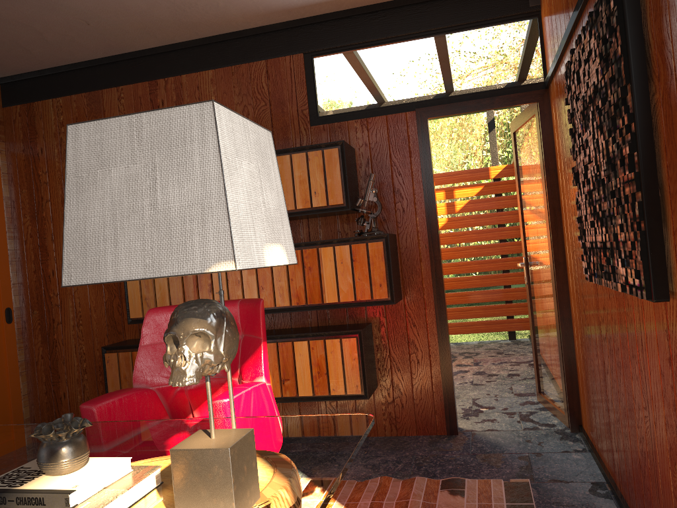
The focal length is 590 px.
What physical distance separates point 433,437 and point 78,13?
3123mm

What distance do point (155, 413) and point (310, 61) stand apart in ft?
7.43

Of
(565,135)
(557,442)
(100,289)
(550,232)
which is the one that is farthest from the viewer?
(100,289)

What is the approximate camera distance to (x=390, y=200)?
3.50 meters

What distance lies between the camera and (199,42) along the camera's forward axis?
12.3 ft

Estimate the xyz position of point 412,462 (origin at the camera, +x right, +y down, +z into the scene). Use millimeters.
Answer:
(384, 1086, 3052)

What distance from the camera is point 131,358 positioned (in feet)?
11.7

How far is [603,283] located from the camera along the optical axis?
199cm

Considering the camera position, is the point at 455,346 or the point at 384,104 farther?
the point at 455,346

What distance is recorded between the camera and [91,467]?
1247 millimetres

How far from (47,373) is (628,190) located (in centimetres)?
389

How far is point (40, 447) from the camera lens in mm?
1210

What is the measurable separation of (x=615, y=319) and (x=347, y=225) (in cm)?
175

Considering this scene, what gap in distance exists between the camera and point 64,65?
3.98 m

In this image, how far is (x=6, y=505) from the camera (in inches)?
44.8

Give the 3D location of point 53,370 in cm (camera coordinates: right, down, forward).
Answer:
(-198, 80, 406)

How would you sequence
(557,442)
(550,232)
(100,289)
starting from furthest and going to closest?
1. (100,289)
2. (550,232)
3. (557,442)

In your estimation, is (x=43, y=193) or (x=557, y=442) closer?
(x=557, y=442)

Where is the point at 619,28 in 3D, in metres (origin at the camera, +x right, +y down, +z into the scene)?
(0.72, -0.58, 1.50)

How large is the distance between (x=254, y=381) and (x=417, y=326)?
137 cm

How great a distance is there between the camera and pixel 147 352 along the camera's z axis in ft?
8.28

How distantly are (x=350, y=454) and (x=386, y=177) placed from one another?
2.33 metres

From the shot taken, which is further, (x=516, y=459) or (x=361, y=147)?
(x=361, y=147)
